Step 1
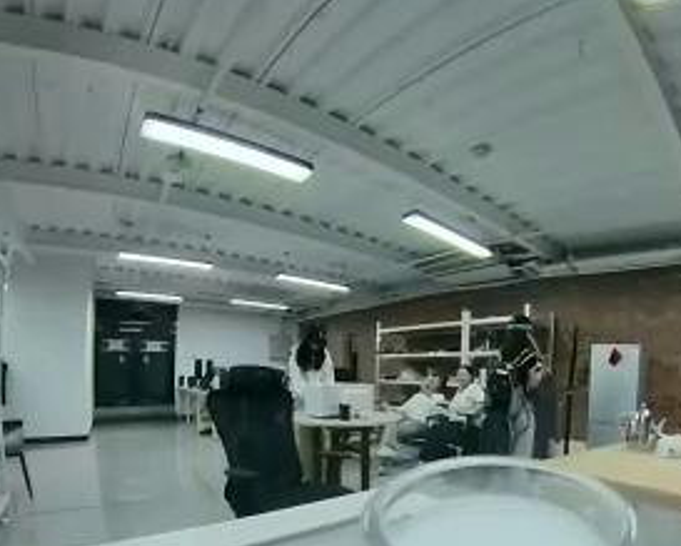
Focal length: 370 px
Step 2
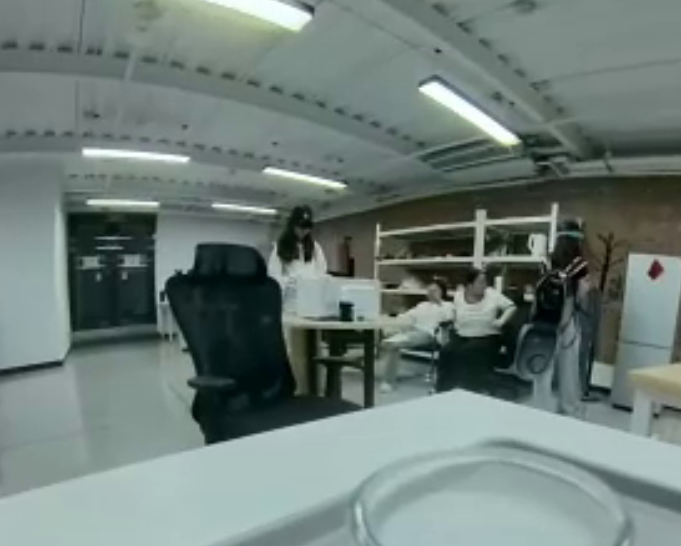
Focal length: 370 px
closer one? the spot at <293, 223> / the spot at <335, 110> the spot at <293, 223>
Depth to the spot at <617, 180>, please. 2.69 metres
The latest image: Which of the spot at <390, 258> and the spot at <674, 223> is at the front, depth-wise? the spot at <674, 223>
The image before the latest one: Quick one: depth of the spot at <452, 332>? 3.97 metres
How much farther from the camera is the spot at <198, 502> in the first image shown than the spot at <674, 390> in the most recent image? 1.99 metres
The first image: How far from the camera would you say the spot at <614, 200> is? 2.32 metres
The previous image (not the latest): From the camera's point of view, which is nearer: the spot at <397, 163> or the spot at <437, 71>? the spot at <437, 71>
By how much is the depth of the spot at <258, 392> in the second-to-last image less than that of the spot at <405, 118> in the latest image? 1.70 metres
